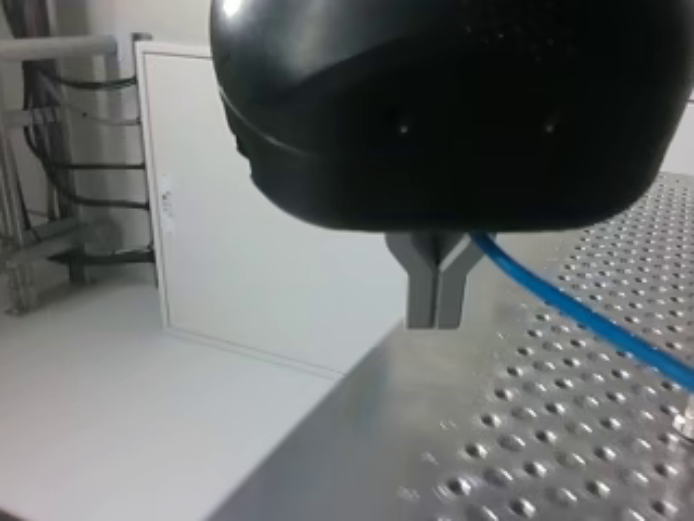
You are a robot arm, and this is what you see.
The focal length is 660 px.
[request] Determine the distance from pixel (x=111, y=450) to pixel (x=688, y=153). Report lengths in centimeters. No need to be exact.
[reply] 115
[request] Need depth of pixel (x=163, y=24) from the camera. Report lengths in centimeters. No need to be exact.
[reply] 174
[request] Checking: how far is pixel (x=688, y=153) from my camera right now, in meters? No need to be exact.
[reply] 1.03
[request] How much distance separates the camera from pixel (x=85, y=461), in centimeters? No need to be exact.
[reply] 125
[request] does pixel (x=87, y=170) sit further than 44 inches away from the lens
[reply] yes
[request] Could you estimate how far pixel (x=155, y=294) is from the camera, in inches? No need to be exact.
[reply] 76
